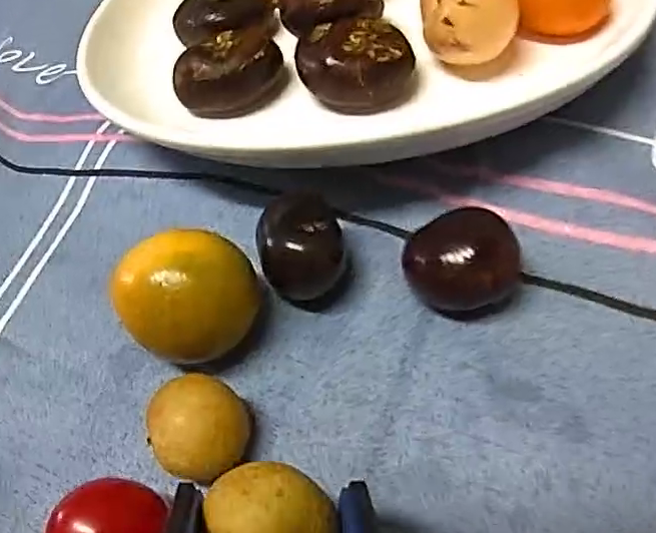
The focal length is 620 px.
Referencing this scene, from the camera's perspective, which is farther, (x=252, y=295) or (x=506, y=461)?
(x=252, y=295)

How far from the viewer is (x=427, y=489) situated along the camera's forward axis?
140mm

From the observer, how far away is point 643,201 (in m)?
0.175

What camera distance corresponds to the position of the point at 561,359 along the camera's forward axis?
0.501 feet

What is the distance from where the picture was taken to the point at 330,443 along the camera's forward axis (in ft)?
0.506

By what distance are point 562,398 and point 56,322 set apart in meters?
0.169

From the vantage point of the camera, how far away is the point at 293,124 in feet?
0.736

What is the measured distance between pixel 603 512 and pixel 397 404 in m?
0.060

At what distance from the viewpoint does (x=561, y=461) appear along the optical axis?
0.445ft

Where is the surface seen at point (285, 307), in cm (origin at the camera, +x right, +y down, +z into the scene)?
(-1.3, 1.2, 18.5)

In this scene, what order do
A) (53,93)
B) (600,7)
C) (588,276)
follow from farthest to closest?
(53,93)
(600,7)
(588,276)

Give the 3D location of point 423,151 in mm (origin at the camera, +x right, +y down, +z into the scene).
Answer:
(29, -35, 182)

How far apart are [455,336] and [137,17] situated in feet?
0.761

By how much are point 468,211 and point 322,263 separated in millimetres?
43

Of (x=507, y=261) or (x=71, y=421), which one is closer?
(x=507, y=261)

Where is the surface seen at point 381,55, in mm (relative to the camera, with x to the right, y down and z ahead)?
(19, -74, 207)

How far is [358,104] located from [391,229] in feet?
0.166

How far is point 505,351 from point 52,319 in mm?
155

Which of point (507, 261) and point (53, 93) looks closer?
point (507, 261)

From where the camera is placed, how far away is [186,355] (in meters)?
0.165

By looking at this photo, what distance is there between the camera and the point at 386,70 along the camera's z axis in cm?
20.6

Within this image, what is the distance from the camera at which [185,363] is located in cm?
16.9

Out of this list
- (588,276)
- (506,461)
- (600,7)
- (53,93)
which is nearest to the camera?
(506,461)
